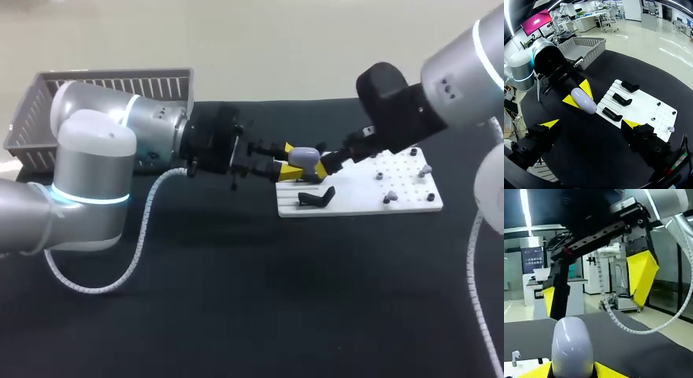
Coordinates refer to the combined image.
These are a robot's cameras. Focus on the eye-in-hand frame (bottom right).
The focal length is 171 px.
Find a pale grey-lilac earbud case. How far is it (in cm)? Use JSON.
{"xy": [570, 344], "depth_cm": 9.2}
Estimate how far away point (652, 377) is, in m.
0.28
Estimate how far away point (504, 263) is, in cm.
463.9
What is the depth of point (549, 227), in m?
4.51
